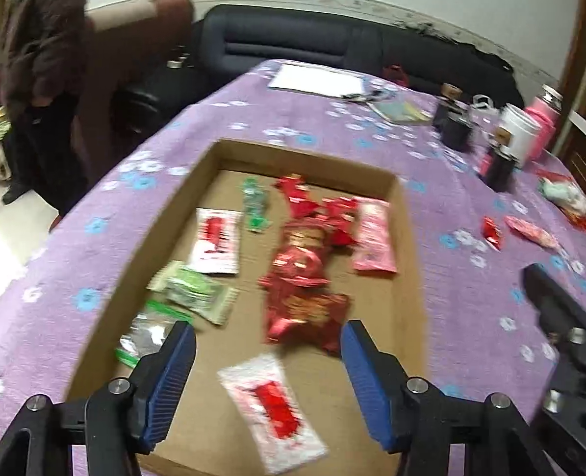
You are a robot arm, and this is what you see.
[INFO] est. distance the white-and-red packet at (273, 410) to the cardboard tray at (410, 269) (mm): 146
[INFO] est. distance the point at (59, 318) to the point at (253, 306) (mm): 153
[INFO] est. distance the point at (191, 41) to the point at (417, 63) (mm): 1188
